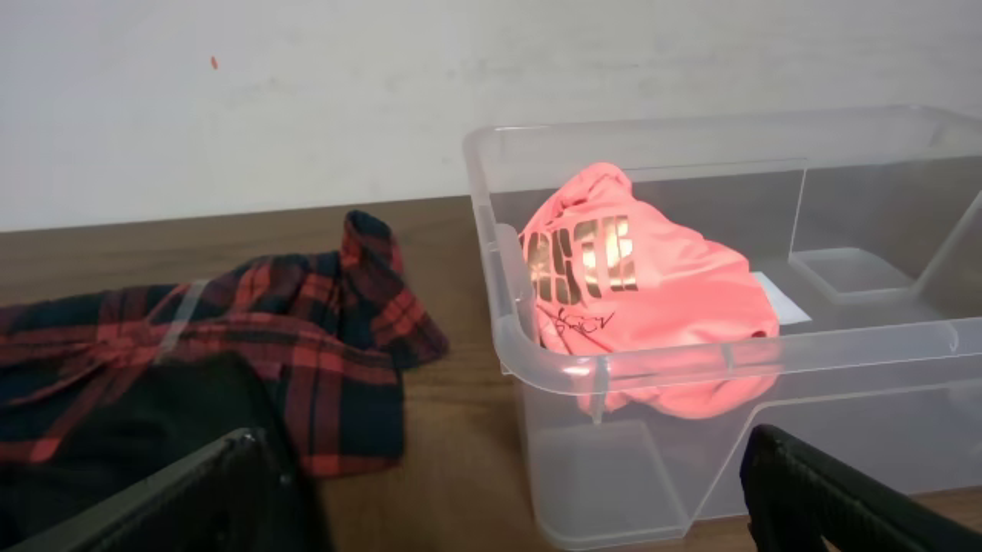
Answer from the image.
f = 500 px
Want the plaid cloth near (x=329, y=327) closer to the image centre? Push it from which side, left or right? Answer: left
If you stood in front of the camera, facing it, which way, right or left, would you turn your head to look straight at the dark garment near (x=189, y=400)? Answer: right
